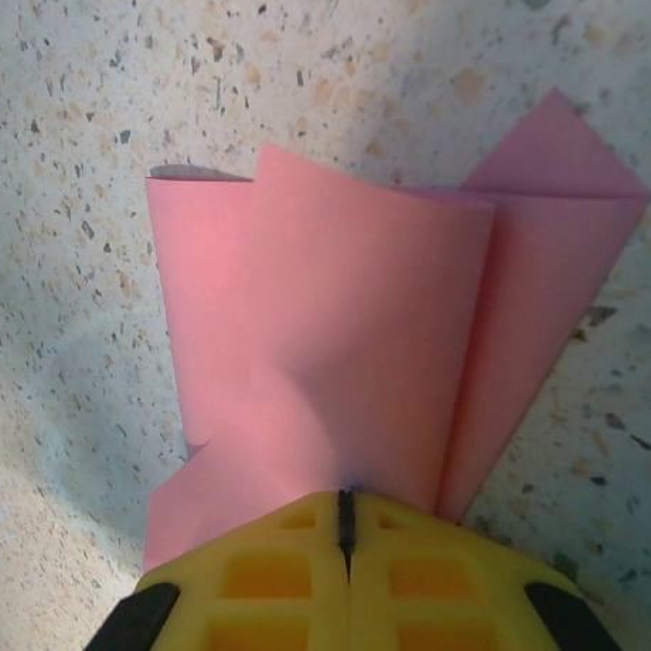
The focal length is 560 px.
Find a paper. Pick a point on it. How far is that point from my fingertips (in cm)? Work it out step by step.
Where the fingertips would meet: at (351, 522), depth ≈ 9.3 cm
Paper: at (367, 333), depth ≈ 7.6 cm
Forward = object depth − fingertip depth = 7.6 − 9.3 = -1.7 cm
Right of the fingertips ≈ 0.2 cm
Down from the fingertips ≈ -3.2 cm
Straight-line distance = √(forward² + right² + down²) = √((-1.7)² + 0.2² + (-3.2)²) = 3.6 cm
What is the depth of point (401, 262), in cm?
6.9
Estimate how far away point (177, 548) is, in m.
0.132
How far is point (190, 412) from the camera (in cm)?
11.6
